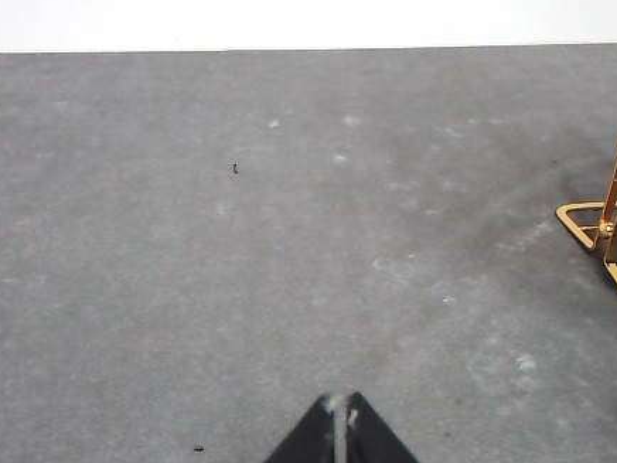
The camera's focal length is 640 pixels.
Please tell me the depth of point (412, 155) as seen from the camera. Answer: Around 481 mm
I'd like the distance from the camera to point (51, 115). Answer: Around 550 mm
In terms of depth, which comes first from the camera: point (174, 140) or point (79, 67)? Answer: Point (174, 140)
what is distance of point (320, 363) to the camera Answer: Around 295 mm
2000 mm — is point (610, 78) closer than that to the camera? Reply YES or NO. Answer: YES
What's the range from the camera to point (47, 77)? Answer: Around 629 mm
